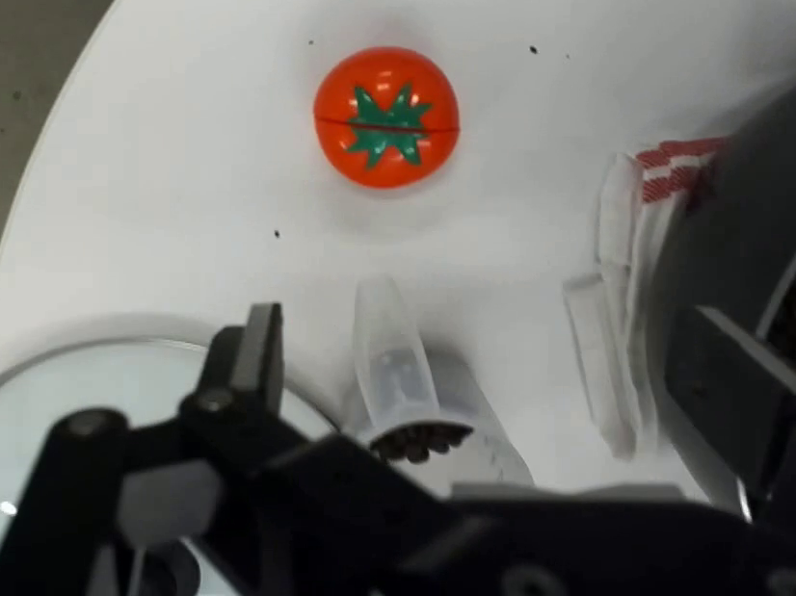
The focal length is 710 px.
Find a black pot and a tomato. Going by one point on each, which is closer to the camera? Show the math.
Black pot: pixel (782, 180), depth ≈ 23.9 cm
Tomato: pixel (384, 103), depth ≈ 28.4 cm
Compare the depths: 23.9 < 28.4
Closer to the camera: black pot
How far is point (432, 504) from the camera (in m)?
0.087
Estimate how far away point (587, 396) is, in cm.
36.2
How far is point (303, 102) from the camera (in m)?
0.321
